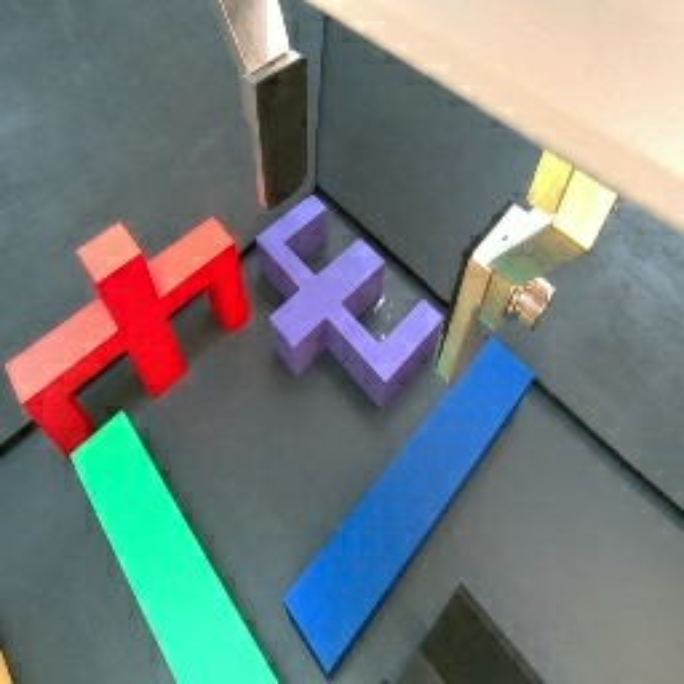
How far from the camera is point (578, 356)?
0.308m

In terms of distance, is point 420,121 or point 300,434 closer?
point 300,434

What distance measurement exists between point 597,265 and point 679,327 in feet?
0.190

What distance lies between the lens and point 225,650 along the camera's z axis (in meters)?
0.215

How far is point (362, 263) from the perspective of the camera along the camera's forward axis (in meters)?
0.350

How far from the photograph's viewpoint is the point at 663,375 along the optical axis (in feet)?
0.917

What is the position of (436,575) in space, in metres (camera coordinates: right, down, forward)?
(0.066, 0.111, 0.266)

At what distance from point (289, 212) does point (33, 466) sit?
0.250 m

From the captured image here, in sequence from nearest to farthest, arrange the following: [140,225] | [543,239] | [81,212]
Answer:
1. [543,239]
2. [81,212]
3. [140,225]

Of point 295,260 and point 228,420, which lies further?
point 295,260

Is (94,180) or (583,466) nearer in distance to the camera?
(583,466)

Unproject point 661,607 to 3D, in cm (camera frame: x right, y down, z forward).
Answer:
(20.2, 12.2, 25.7)

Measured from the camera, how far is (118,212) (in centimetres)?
33.4

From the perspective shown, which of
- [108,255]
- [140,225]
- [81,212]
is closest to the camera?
[108,255]

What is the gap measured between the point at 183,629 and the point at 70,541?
0.112 meters

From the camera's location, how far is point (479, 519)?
0.283m

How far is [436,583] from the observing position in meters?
0.264

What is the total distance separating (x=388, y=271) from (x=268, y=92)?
27.5cm

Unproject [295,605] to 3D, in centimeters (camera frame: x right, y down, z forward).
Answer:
(-2.1, 10.5, 22.4)

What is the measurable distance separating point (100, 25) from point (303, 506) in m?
0.315

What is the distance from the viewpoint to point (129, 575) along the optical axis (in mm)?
232

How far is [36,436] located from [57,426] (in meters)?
0.058

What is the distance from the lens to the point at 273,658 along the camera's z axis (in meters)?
0.245
